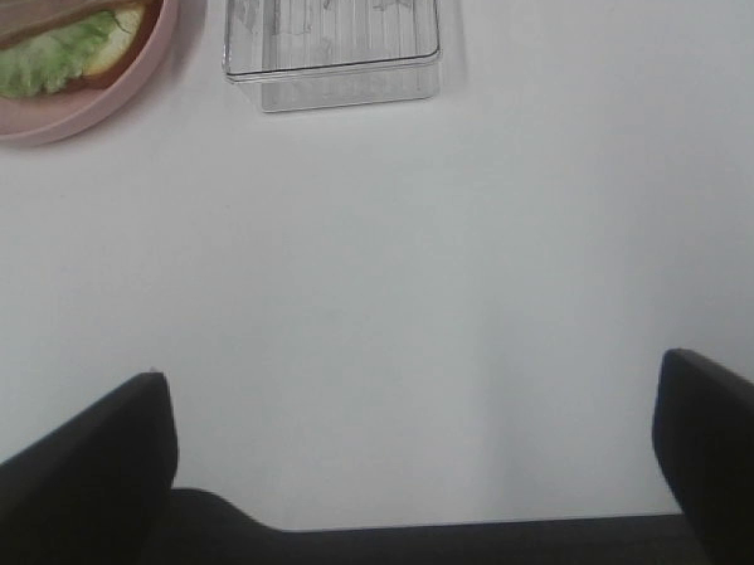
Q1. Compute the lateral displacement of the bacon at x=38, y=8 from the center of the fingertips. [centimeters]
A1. 23.9 cm left.

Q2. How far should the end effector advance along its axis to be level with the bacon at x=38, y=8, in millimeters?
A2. 362 mm.

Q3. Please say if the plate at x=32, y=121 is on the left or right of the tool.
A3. Left.

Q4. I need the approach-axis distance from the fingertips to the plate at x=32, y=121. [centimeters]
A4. 33.0 cm.

